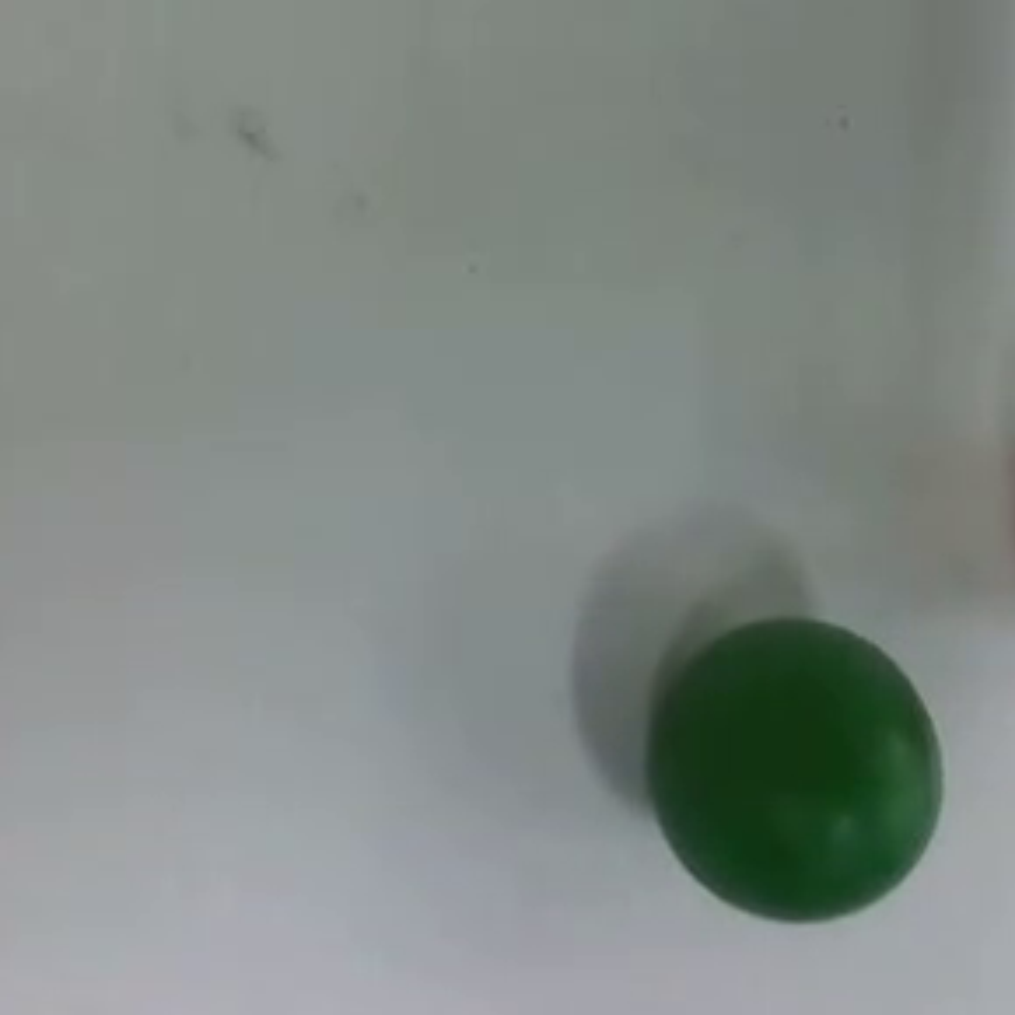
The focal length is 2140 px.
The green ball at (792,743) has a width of 0.042 meters.
